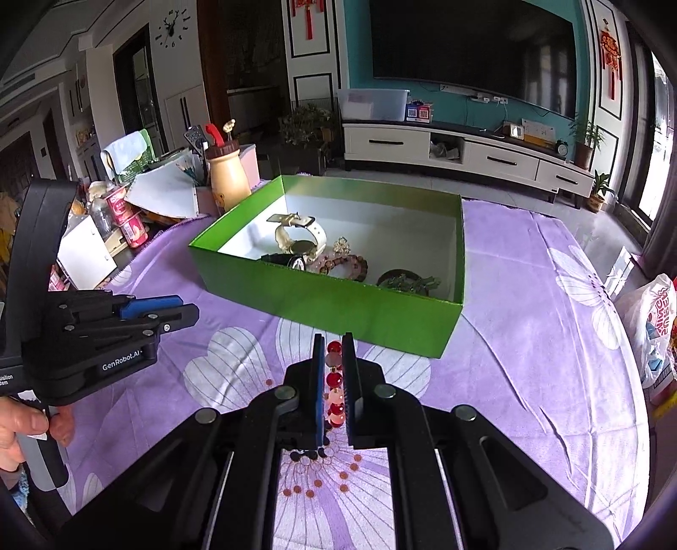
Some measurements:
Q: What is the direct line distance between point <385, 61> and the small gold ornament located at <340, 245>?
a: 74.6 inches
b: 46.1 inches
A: a
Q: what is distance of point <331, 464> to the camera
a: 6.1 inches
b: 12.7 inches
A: a
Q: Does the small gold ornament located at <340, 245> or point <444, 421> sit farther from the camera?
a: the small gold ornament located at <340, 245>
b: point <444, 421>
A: a
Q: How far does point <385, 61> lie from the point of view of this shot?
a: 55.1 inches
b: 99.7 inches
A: a
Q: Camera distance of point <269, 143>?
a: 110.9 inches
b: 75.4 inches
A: a
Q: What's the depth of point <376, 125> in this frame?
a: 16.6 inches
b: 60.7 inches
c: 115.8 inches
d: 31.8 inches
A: b
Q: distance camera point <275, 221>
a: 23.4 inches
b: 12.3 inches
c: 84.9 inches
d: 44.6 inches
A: b
